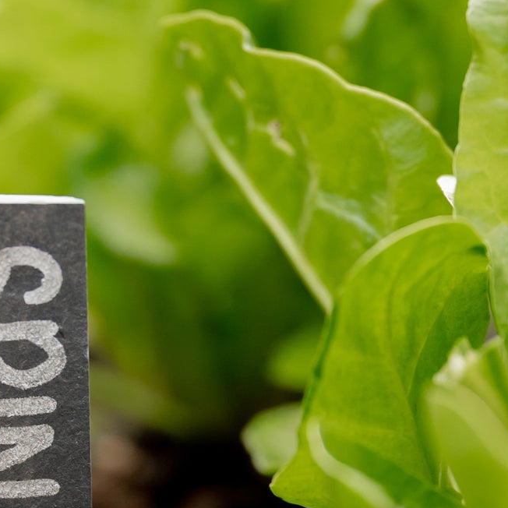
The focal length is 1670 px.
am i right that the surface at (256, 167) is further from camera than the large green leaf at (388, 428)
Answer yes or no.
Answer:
Yes.
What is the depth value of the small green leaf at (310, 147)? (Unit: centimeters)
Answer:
21.3
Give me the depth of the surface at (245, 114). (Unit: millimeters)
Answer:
222
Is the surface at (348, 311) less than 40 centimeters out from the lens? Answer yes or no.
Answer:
Yes.
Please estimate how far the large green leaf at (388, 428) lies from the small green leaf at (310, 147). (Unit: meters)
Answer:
0.047
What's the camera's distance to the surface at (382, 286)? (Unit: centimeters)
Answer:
17.4
